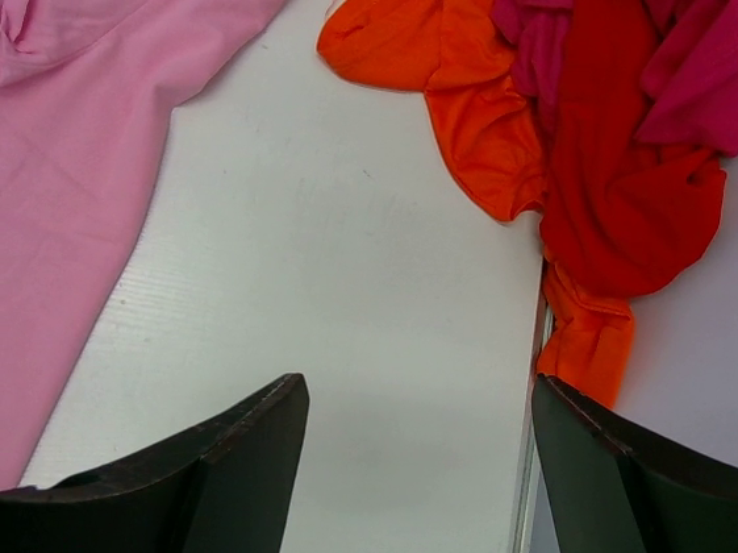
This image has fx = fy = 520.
Q: How far should I advance the hand so its fingertips are level with the cloth near [95, 71] (inches)?
A: 10.5in
Q: Measure the sideways offset of the cloth near [95, 71] from the jaws. (in inches)
A: 8.6in left
